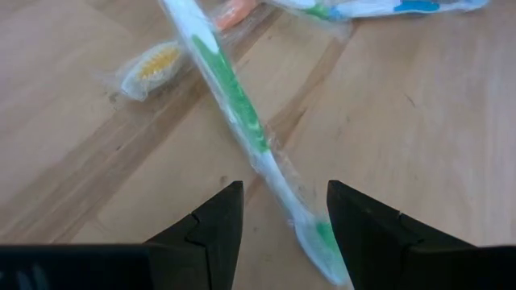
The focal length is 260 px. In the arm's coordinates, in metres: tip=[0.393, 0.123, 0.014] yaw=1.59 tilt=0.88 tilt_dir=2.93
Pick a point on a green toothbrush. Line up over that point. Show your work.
Green toothbrush: at (314, 233)
Going straight down, the gripper lands at: (276, 199)
Offset right in the image ≈ 0.017 m
Offset up in the image ≈ -0.014 m
Image right, in the arm's axes = (cos(yaw), sin(yaw)) = (cos(1.59), sin(1.59)) = (-0.019, 1.000)
Image up, in the arm's axes = (-sin(yaw), cos(yaw)) = (-1.000, -0.019)
Move = offset right * image right + offset up * image up = 0.017 * (-0.019, 1.000) + (-0.014) * (-1.000, -0.019) = (0.014, 0.017) m
Target = tip + move = (0.393, 0.123) + (0.014, 0.017) = (0.407, 0.140) m
Distance to move = sqrt(0.014^2 + 0.017^2) = 0.022 m
Lined up to begin with (within 0.02 m)? 0.022 >= 0.02, so no
